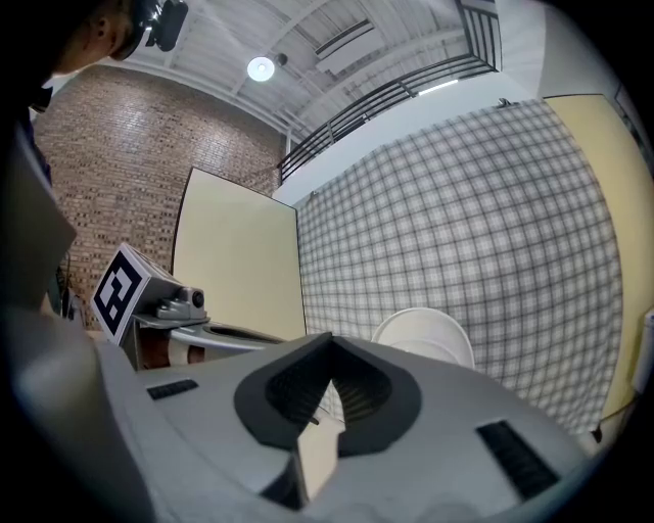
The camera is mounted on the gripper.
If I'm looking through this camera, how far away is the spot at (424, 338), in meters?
0.37
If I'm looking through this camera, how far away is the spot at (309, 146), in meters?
2.56
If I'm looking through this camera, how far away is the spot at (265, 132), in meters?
2.84
